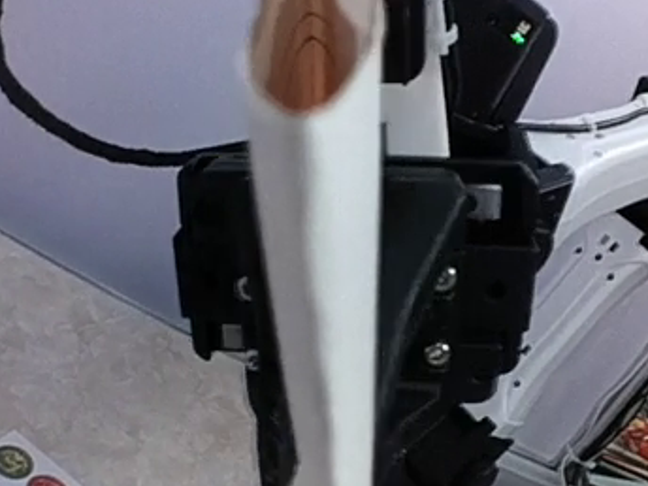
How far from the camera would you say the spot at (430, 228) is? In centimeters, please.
14.8
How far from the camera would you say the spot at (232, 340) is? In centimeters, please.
20.3
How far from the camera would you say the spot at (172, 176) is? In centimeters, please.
70.6
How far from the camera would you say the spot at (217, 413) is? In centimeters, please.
60.0
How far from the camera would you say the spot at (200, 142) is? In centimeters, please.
69.0
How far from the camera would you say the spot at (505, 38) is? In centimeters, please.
24.4
